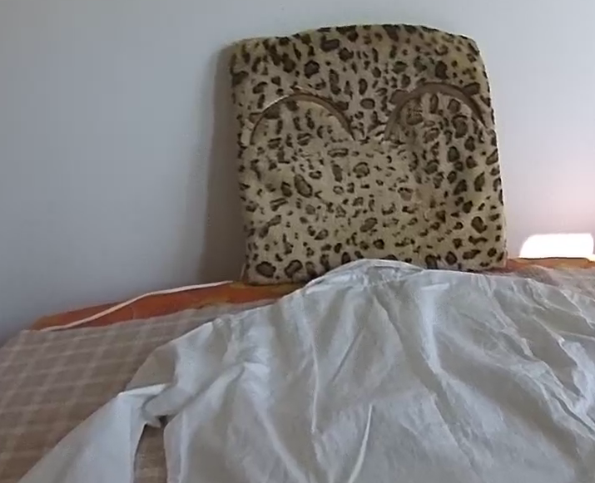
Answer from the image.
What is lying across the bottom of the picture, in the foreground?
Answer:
A white shirt
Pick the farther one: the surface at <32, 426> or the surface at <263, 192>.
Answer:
The surface at <263, 192>.
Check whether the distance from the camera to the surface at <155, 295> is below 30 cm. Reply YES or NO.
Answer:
NO.
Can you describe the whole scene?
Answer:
A white long-sleeved garment is spread out over a plaid cloth, with some orange fabric visible behind it. A leopard-print plush item with two curved openings stands upright against a pale wall. A bright white glow shows at the right side.
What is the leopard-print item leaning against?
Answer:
The pale wall
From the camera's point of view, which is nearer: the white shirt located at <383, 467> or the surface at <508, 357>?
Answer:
The white shirt located at <383, 467>.
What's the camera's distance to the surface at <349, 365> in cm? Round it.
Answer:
45 cm.
